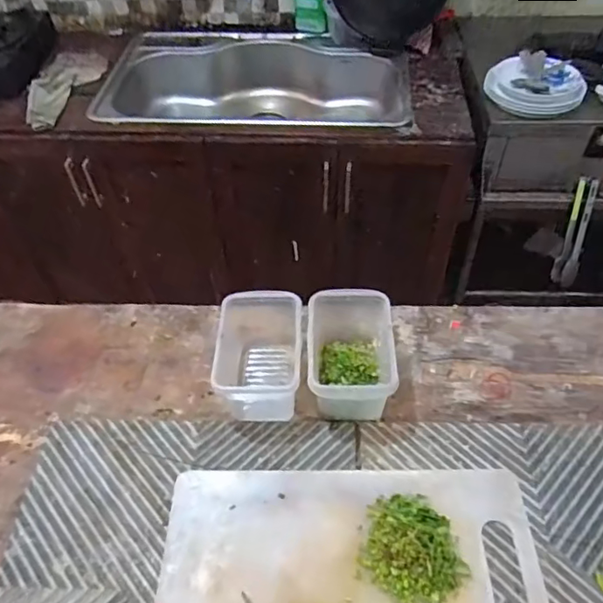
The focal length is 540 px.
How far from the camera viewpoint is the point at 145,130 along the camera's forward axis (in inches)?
52.90

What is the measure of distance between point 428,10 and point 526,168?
0.566 m

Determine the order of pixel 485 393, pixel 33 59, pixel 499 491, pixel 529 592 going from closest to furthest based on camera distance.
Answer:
pixel 529 592 < pixel 499 491 < pixel 485 393 < pixel 33 59

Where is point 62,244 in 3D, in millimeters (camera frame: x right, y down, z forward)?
(-702, -168, 1588)

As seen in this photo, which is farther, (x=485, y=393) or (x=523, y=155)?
(x=523, y=155)

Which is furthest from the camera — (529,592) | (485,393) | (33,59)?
(33,59)

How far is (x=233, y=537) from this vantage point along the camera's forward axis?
0.594 metres

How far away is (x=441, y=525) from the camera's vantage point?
583 millimetres

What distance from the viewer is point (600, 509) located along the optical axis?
0.603 metres

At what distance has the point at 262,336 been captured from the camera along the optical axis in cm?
79.1

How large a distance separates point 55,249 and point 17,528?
3.762ft

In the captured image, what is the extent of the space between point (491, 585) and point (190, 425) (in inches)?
15.44

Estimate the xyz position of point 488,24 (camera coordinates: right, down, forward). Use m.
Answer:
(0.542, -0.803, 1.569)

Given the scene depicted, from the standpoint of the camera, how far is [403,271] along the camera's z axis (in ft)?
4.996

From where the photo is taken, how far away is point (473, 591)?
1.802 feet

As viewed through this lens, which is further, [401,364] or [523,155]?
[523,155]

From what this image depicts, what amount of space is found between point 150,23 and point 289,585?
1.719 metres

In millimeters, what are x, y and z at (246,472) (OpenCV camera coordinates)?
(-66, 202, 640)

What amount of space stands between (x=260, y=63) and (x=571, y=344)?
4.308ft

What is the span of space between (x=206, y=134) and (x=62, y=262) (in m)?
0.631

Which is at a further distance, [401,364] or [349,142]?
[349,142]

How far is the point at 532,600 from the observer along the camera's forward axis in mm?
544

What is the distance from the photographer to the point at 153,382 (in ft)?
2.480
